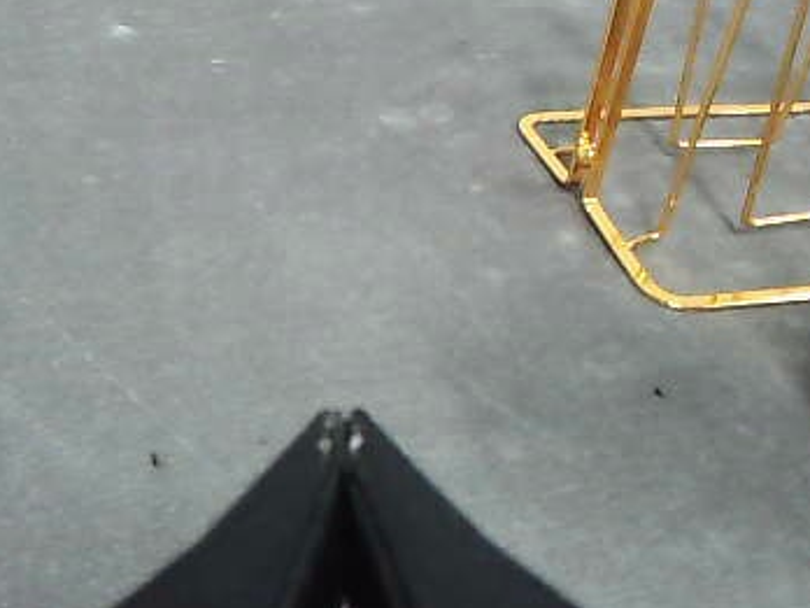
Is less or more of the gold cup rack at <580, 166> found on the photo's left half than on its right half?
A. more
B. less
B. less
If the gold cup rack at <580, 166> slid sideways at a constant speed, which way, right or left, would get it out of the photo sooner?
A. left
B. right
B. right
